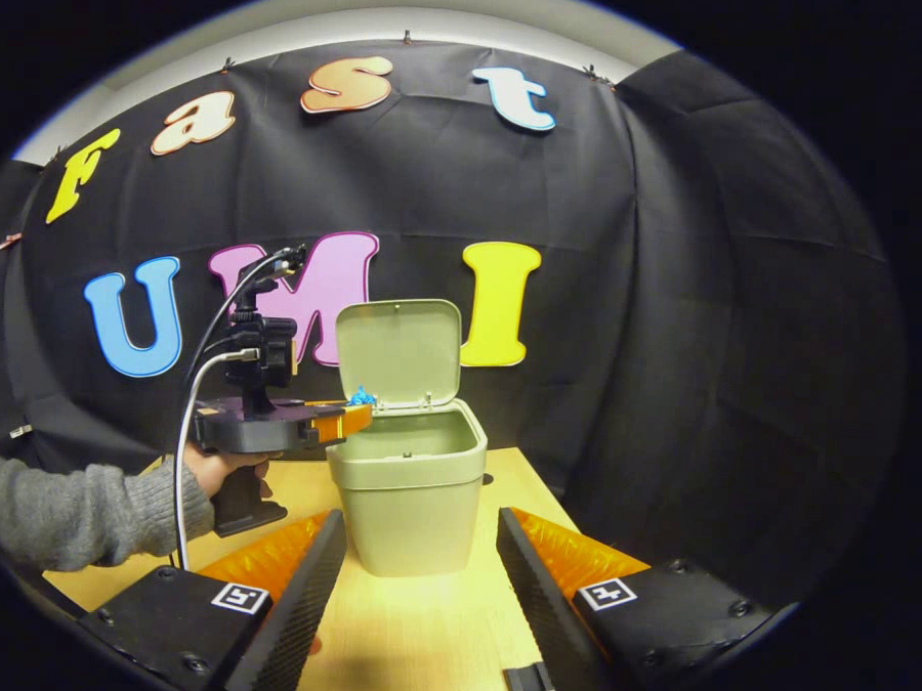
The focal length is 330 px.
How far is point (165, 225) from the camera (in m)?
0.472
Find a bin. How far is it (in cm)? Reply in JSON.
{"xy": [410, 464], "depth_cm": 35.7}
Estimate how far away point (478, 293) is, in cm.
63.4
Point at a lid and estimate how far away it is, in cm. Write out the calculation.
Position in the image: (396, 336)
Endpoints: (338, 356), (458, 352)
Apparent size = sqrt((458 - 338)^2 + (356 - 352)^2) = 120 px
Physical size: about 18.8 cm
Distance from the camera = focal length * physical size / apparent size = 330 * 18.8 / 120 = 51.7 cm
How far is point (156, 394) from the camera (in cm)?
62.5
